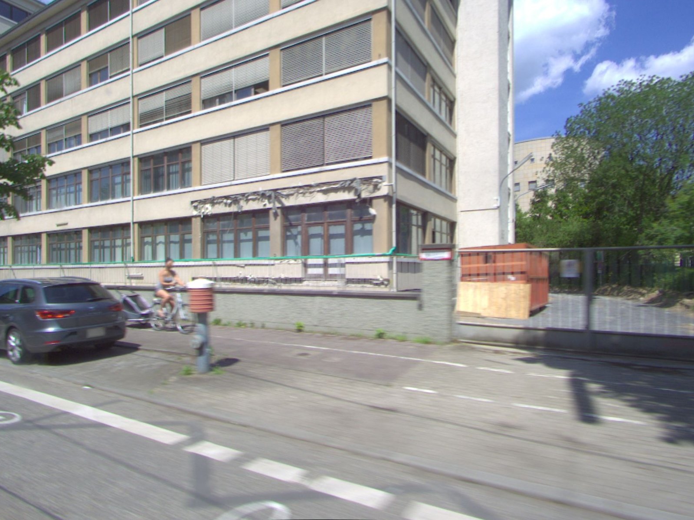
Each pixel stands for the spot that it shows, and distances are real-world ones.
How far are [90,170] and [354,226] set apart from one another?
21967 millimetres

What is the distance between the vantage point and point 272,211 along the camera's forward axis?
21.9 meters

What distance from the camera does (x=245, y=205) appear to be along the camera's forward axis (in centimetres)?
2272

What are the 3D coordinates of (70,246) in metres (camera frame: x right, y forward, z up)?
(-21.64, 31.98, 1.05)

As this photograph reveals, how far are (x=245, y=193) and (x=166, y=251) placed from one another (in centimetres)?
732

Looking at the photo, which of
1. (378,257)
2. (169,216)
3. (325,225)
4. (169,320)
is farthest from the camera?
(169,216)

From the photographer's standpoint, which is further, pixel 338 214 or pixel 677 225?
pixel 677 225

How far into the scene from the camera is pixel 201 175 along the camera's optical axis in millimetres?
24497

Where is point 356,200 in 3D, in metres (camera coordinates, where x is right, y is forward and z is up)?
(0.42, 19.83, 2.65)

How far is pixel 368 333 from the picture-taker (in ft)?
30.2

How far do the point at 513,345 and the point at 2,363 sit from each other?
9245mm

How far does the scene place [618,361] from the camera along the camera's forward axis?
7334 mm

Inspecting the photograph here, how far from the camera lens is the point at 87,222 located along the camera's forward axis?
29891mm

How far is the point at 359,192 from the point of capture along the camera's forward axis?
19304 mm

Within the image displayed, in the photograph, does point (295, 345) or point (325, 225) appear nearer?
point (295, 345)

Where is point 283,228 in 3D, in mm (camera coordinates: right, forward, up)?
(-3312, 21784, 1582)

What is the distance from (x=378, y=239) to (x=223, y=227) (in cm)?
993

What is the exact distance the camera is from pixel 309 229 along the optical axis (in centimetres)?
2136

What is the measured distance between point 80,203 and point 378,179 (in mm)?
24213

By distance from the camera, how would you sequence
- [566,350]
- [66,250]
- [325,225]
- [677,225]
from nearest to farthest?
[566,350] < [325,225] < [677,225] < [66,250]

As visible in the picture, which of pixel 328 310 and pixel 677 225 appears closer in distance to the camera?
pixel 328 310

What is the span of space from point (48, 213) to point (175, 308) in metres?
30.5

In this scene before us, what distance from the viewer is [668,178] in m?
30.8
